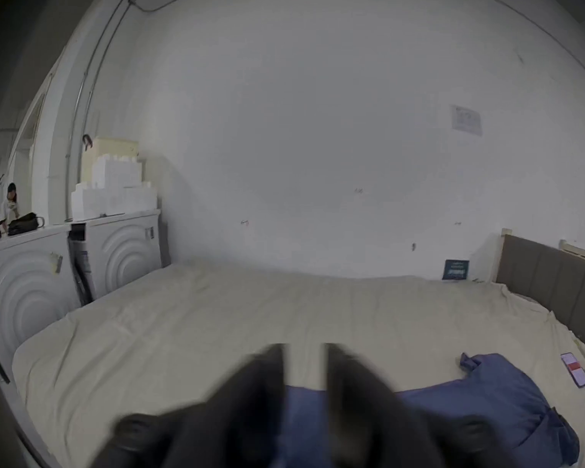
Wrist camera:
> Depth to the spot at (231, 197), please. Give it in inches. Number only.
49.5
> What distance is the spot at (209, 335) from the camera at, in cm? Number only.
55.8
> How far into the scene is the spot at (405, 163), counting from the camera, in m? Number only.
1.028
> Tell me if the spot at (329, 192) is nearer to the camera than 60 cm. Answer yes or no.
no
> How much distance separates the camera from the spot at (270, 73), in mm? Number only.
1092
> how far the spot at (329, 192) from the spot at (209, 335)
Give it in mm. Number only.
890
